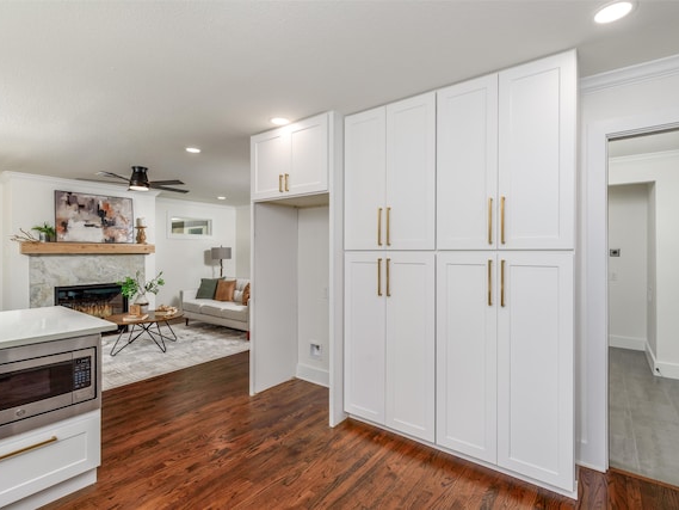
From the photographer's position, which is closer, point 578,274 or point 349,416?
point 578,274

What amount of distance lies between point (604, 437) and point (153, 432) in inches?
123

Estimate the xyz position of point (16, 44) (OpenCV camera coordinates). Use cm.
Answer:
(-172, -112, 192)

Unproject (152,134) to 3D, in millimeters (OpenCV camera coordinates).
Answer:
(-1784, -1151, 3414)

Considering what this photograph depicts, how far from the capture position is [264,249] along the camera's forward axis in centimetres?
352

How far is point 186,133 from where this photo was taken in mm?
3368

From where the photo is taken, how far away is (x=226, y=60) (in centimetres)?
207

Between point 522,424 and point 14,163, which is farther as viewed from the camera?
point 14,163

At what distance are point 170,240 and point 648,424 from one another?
787cm

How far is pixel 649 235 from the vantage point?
4.36 meters

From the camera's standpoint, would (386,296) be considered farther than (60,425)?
Yes

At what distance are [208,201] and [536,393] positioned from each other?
7.43m

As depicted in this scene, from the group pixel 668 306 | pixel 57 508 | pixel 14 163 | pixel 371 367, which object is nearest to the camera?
pixel 57 508

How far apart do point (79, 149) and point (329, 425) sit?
391 cm

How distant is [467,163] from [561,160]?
0.53 meters

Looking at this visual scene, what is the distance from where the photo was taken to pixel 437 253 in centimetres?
241

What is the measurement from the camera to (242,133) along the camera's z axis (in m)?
3.38

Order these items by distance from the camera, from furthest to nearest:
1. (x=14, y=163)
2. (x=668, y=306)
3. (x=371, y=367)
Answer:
(x=14, y=163) > (x=668, y=306) > (x=371, y=367)

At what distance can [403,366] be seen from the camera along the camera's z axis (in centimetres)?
257

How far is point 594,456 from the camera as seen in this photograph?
2.18 m

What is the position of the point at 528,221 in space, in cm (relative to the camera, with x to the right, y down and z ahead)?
(111, -20, 205)

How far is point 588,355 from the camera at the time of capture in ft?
7.16

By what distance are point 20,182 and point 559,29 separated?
665cm
